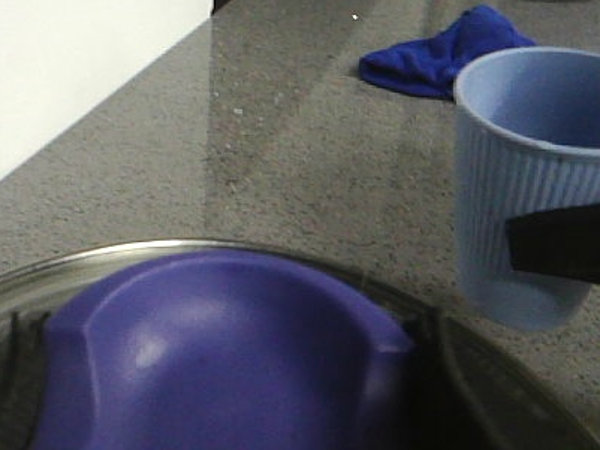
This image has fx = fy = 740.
[request] At which pixel can you see the blue cloth, and how far away, in cm?
[reply] 449,53, 65.6cm
[request] Find a pale blue ribbed cup and give the pixel.
[reply] 552,150
[request] For this image, determine the depth of the point at 356,368. I need it in cm. Just the number.
[reply] 11.4
[request] Please tell me the depth of the purple-blue lid knob at pixel 214,384 as seen from the camera. I need it in cm. Just the number.
[reply] 11.4
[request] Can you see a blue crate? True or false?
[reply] False
[request] How far away from the viewer does the point at 493,446 sit, in cm? Just the number.
[reply] 9.5
